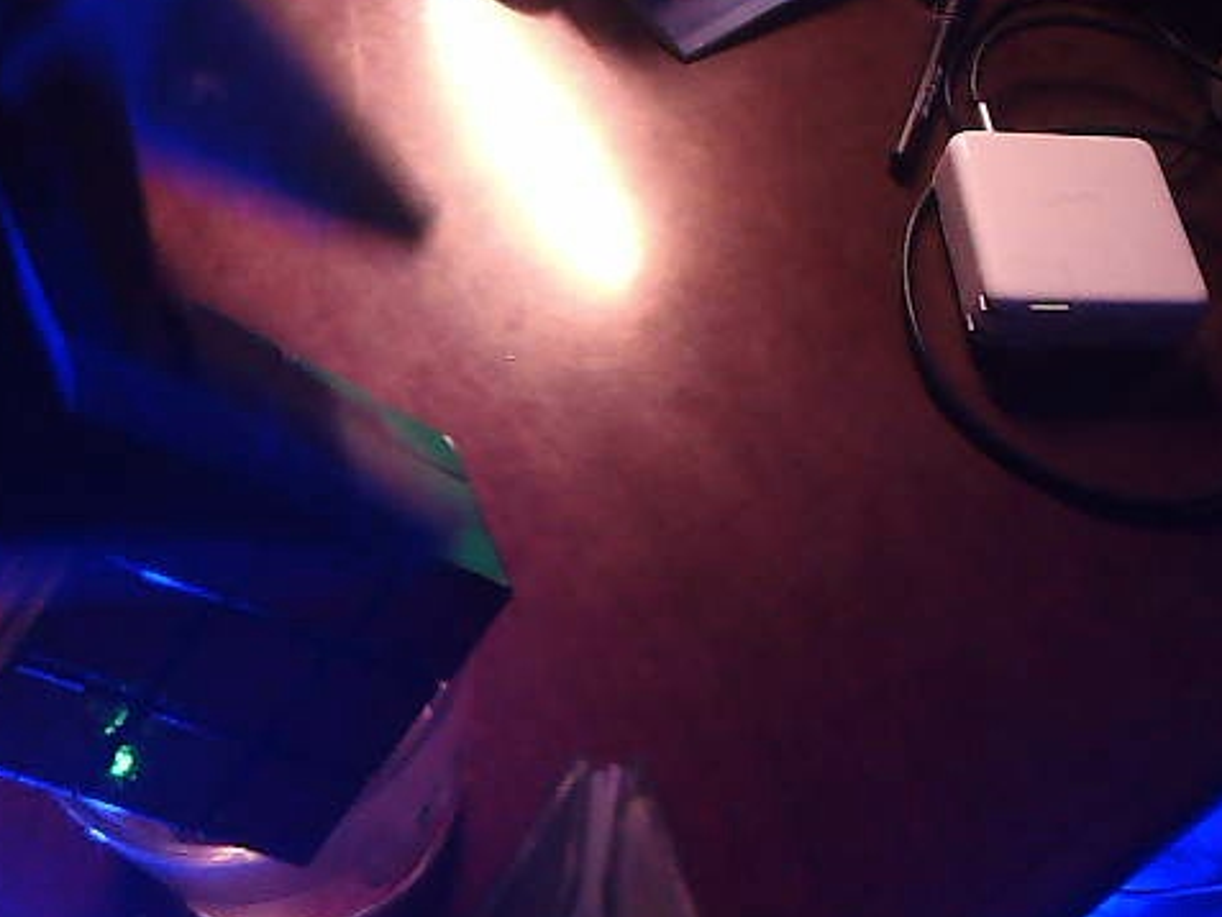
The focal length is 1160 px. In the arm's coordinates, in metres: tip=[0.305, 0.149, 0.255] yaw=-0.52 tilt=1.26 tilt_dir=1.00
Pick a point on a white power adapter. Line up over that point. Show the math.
White power adapter: at (1067, 239)
Going straight down, the gripper lands: below the image
Offset right in the image ≈ 0.152 m
Offset up in the image ≈ 0.251 m
Image right, in the arm's axes = (cos(yaw), sin(yaw)) = (cos(-0.52), sin(-0.52)) = (0.868, -0.497)
Image up, in the arm's axes = (-sin(yaw), cos(yaw)) = (0.497, 0.868)
Move = offset right × image right + offset up × image up = 0.152 × (0.868, -0.497) + 0.251 × (0.497, 0.868) = (0.257, 0.142) m
New position = tip + move = (0.305, 0.149) + (0.257, 0.142) = (0.562, 0.291) m
Distance to move = √(0.257² + 0.142²) = 0.294 m
Lined up before moving (within 0.02 m)? 0.294 ≥ 0.02, so no
